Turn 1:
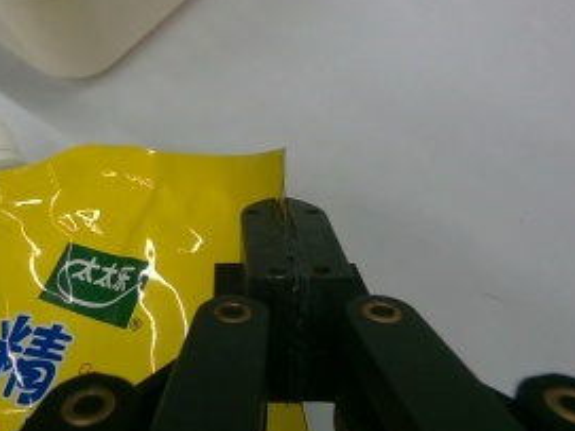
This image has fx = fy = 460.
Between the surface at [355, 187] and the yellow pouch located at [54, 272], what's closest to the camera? the yellow pouch located at [54, 272]
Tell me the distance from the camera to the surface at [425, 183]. It's 178 millimeters away.
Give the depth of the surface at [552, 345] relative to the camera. About 156 millimeters from the camera.
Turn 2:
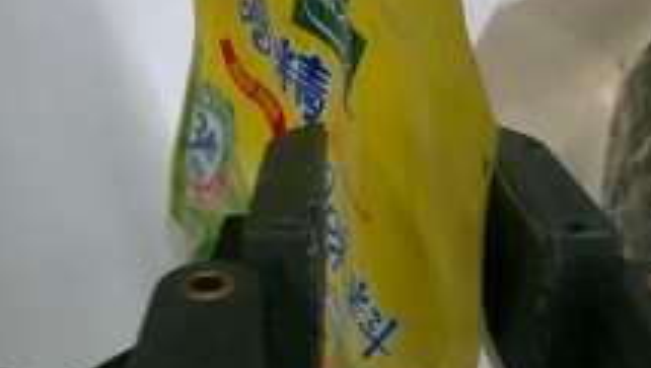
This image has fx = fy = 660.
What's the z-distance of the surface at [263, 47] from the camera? That's 151 millimeters.
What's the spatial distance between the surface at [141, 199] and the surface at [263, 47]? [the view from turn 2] Somewhere around 156 millimeters.
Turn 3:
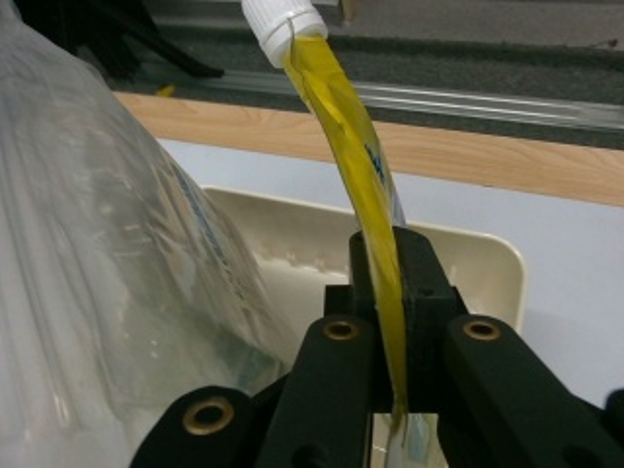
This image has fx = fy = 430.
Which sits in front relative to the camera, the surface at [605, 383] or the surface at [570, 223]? The surface at [605, 383] is closer to the camera.
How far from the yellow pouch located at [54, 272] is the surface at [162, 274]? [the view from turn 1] About 31 millimeters apart.
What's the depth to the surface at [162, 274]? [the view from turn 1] Depth: 127 millimeters.
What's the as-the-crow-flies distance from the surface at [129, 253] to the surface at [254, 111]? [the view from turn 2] That's roughly 134 millimeters.
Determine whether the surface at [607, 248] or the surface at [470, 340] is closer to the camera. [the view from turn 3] The surface at [470, 340] is the nearer one.
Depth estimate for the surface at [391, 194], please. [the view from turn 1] 174 millimeters, roughly.
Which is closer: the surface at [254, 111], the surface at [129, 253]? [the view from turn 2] It looks like the surface at [254, 111] is nearer.
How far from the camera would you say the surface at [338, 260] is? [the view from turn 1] About 87 millimeters.
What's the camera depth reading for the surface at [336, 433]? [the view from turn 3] It's 51 millimeters away.
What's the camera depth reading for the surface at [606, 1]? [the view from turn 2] Approximately 285 millimeters.
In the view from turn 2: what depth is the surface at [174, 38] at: About 330 millimeters from the camera.
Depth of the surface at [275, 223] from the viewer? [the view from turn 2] Its depth is about 79 millimeters.
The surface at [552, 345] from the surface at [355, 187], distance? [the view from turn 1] Roughly 80 millimeters in a straight line.
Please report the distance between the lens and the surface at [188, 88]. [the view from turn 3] 1476 millimeters from the camera.
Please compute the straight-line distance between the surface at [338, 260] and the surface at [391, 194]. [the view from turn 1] That's roughly 93 millimeters.
